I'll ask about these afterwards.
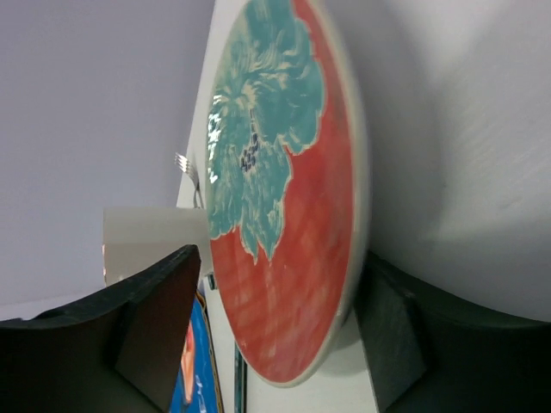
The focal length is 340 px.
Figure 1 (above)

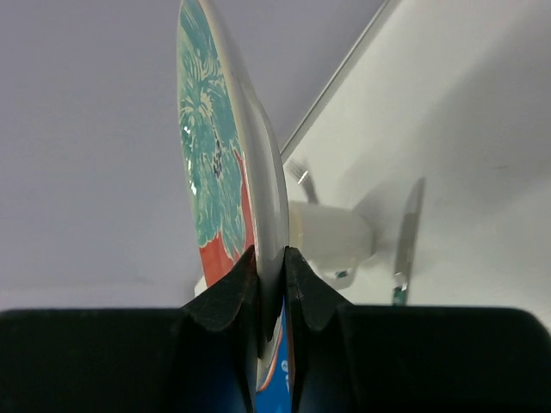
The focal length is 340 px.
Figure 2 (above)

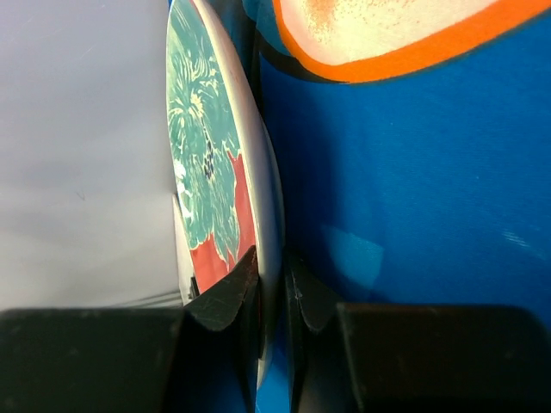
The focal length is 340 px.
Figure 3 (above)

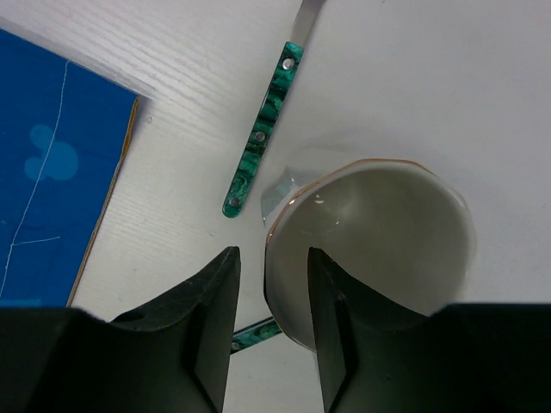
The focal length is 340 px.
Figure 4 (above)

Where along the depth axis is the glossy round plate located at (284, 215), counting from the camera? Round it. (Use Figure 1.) 19 centimetres
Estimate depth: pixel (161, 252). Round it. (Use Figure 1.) 30 centimetres
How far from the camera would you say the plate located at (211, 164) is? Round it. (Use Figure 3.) 23 centimetres
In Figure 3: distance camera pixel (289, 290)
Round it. 10 centimetres
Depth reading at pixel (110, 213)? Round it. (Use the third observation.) 60 centimetres
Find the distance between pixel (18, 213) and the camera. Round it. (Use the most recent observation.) 22 centimetres
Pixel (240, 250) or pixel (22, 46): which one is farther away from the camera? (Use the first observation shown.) pixel (22, 46)
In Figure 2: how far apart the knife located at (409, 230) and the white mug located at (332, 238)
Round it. 8 centimetres
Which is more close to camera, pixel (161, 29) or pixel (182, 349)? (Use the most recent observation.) pixel (182, 349)
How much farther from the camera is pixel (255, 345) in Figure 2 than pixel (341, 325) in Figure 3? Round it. 7 centimetres
